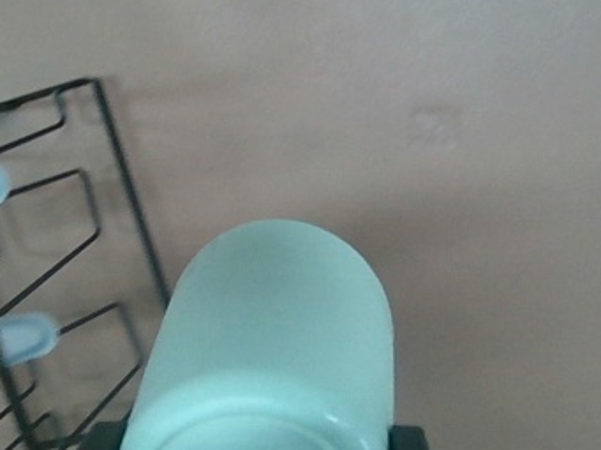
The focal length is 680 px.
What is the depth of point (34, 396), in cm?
46.4
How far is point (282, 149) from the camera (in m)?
0.413
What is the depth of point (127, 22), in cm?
41.1
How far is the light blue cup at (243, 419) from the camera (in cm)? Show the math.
Real size ~ 5.1 cm
Edge pixels: (132, 413), (389, 427)
Size in pixels = sqrt((389 - 132)**2 + (427 - 413)**2) = 257 px
Depth = focal length * real size / size in pixels = 680 * 5.1 / 257 = 13.5 cm
